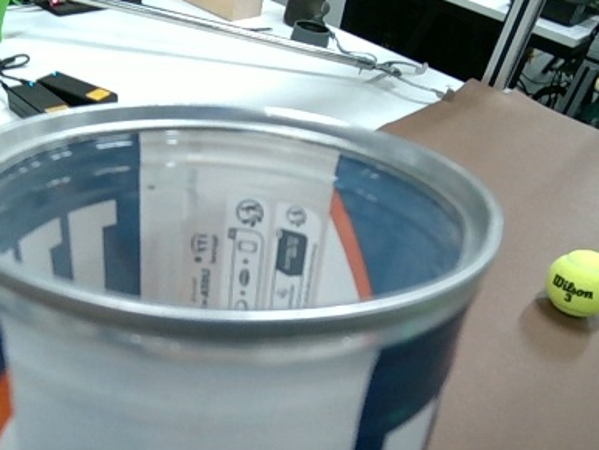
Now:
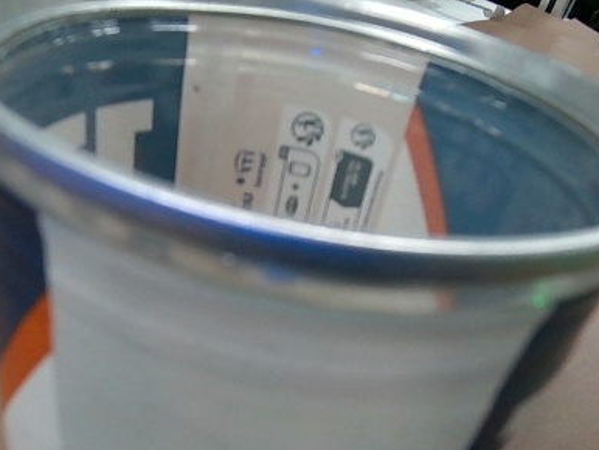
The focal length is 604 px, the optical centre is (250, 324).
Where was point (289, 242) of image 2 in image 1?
moved
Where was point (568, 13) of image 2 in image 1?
[509, 84]
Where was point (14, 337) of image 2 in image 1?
on the gripper
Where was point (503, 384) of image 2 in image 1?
on the gripper
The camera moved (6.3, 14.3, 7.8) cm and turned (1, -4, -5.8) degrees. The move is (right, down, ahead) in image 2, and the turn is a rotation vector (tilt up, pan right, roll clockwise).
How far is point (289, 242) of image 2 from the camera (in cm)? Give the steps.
In image 1: it moved, so can't triangulate
Estimated depth: about 6.2 cm
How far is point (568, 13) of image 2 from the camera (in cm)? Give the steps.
In image 1: (509, 84)
Lens distortion: small
With the camera's turn undone = (509, 84) rotated by (-1, 4, 5.8) degrees = (582, 118)
Shift in y = 118 - 13 = 105 px
Pixels from centre = 118 - 324 = -206 px
Depth = (focal length * move down - pixels from centre * move ahead) / shift = (604 * 14.3 - (-206) * 7.8) / 105 = (8637.2 - (-1606.8)) / 105 = 10244 / 105 = 97.6 cm
